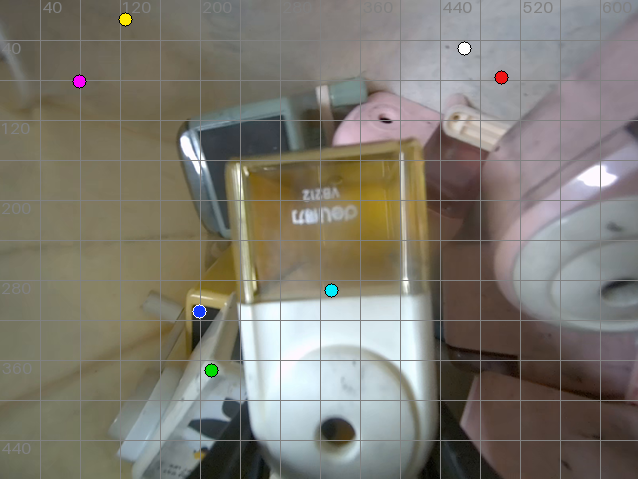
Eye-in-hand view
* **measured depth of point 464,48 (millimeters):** 98
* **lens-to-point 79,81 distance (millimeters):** 104
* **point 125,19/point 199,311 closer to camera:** point 125,19
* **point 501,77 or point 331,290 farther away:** point 501,77
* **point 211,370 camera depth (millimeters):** 95
